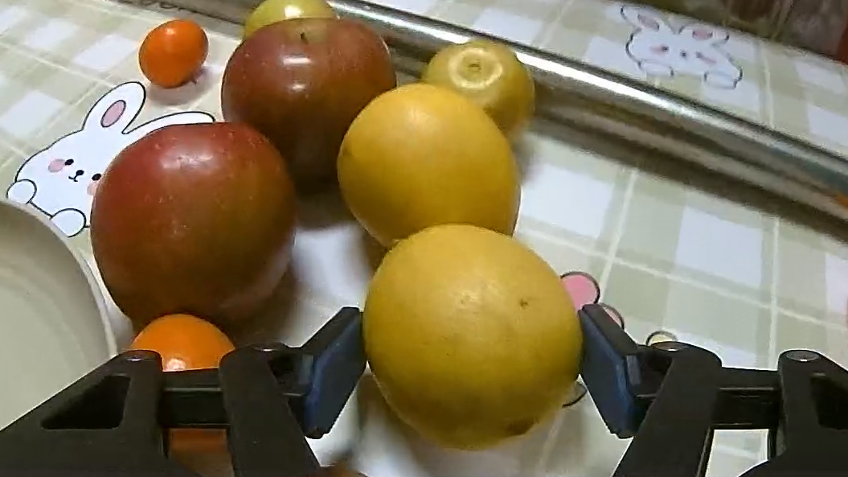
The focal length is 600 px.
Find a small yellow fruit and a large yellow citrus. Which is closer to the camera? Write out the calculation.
Small yellow fruit: pixel (480, 75), depth ≈ 22.5 cm
Large yellow citrus: pixel (472, 336), depth ≈ 11.5 cm
Compare the depths: 11.5 < 22.5
Closer: large yellow citrus
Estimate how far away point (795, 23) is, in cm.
53.2
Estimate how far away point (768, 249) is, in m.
0.222
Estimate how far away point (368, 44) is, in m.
0.214
